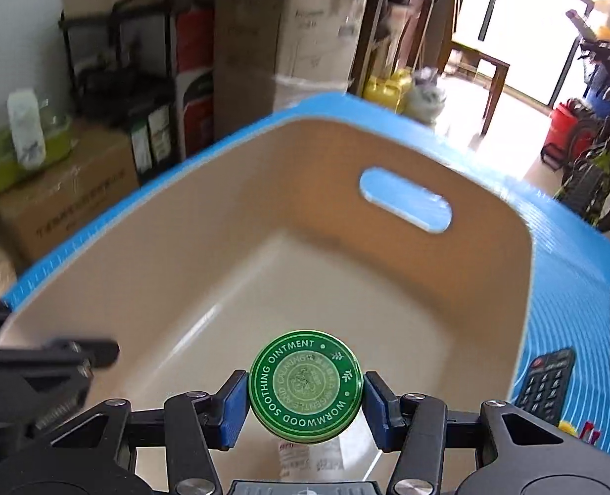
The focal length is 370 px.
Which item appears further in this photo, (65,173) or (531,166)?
(531,166)

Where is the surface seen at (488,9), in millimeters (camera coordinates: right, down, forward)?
(1393, -1925, 2187)

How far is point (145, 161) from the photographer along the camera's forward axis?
1.042 metres

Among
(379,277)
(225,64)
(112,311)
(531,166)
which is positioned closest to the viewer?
(112,311)

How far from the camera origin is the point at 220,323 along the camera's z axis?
0.889 feet

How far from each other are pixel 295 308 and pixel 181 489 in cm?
23.9

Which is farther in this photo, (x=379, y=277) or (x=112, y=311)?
(x=379, y=277)

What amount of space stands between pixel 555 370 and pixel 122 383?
1.090 feet

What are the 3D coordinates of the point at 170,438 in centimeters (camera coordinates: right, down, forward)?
(-3.0, 4.1, 6.9)

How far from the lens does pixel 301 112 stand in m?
0.541

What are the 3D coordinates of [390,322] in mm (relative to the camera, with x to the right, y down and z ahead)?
(69, 60, 290)

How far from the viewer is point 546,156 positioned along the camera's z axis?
0.881 meters

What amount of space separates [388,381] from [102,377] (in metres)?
0.197

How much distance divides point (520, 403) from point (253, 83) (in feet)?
3.132

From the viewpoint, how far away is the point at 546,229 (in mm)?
429

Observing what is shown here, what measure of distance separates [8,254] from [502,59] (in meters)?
2.057

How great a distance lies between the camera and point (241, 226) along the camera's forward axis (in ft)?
0.920

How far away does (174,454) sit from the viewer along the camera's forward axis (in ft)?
0.205

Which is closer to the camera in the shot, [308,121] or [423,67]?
[308,121]

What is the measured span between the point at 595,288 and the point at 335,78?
3.211 feet

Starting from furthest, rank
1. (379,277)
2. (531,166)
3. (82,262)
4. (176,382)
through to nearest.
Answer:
(531,166), (379,277), (176,382), (82,262)

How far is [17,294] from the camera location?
0.859 feet

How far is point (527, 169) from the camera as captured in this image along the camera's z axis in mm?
1581
